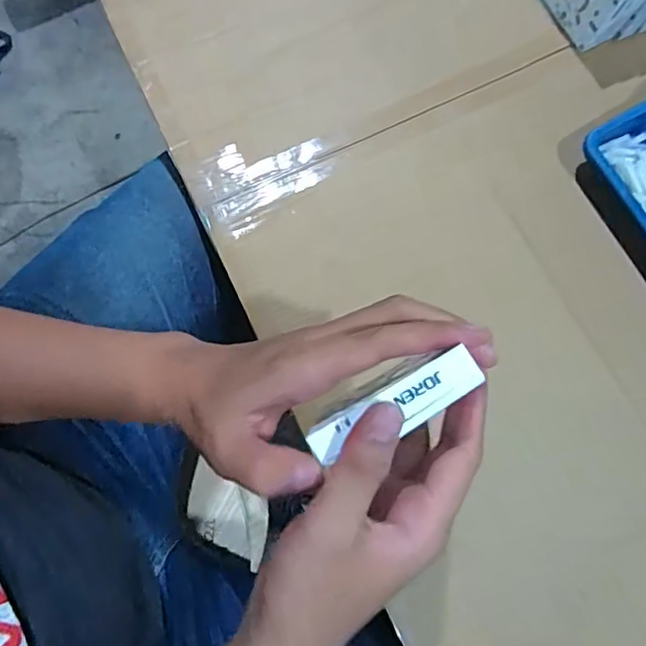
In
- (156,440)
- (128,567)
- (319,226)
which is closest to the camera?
(128,567)

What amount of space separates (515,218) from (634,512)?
0.293 m

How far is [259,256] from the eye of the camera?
535 millimetres

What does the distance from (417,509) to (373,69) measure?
1.516ft

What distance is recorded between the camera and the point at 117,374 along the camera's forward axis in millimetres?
324

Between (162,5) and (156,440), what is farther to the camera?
(162,5)

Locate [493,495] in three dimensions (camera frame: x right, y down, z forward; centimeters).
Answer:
(16.4, 16.6, 56.3)

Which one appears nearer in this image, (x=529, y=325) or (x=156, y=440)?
(x=156, y=440)

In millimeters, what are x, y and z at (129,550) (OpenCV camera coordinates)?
(-129, 150, 367)

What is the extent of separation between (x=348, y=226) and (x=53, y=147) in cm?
107.7

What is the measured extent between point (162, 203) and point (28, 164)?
989mm

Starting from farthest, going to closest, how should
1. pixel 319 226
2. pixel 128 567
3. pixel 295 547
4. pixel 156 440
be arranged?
1. pixel 319 226
2. pixel 156 440
3. pixel 128 567
4. pixel 295 547

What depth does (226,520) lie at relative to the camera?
545 mm

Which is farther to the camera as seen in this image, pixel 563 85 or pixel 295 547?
pixel 563 85

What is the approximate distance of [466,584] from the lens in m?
0.521

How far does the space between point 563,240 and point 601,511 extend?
0.855ft

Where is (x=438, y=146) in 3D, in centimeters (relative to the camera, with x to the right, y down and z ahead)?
(11.6, -18.0, 55.8)

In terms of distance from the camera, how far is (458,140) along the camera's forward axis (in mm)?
558

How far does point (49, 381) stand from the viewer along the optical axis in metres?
0.325

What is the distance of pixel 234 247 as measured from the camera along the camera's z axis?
52.4 cm

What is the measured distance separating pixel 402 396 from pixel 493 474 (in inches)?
14.08

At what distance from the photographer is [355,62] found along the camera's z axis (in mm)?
570

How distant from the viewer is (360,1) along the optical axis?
58.0cm
